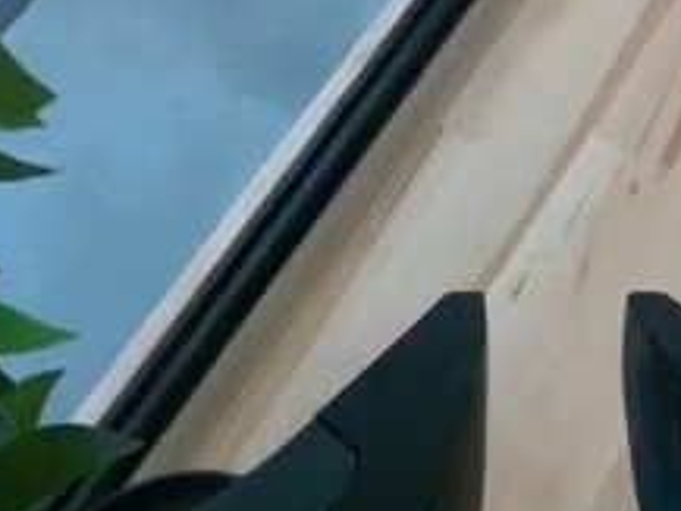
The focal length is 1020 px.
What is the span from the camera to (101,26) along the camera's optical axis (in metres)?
1.863

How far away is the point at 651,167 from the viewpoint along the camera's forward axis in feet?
1.531

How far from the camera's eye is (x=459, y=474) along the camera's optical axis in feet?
0.231

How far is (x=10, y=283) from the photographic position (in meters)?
1.672

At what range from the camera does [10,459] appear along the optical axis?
17.7cm

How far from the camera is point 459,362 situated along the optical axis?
8.7 cm

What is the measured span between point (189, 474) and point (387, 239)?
0.165m

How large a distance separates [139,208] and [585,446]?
130.3 cm

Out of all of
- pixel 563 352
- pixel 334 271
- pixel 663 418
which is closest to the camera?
pixel 663 418

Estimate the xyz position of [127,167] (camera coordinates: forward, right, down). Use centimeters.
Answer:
(169.6, -33.8, -14.6)

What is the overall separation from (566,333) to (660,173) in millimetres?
90

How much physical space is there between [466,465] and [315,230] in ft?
1.441

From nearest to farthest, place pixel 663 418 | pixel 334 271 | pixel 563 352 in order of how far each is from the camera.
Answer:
pixel 663 418 < pixel 563 352 < pixel 334 271

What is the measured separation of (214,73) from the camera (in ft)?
5.650

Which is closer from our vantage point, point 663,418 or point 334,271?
point 663,418

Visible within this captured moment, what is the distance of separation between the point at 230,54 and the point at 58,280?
0.456m

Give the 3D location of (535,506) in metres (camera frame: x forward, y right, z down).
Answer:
(0.422, 0.081, 0.103)

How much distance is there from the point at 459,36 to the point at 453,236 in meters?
0.119

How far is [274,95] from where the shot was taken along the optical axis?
1657 mm

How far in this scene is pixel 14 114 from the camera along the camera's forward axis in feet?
0.542

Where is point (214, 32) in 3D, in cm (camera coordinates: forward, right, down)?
(176.2, -21.1, -38.5)
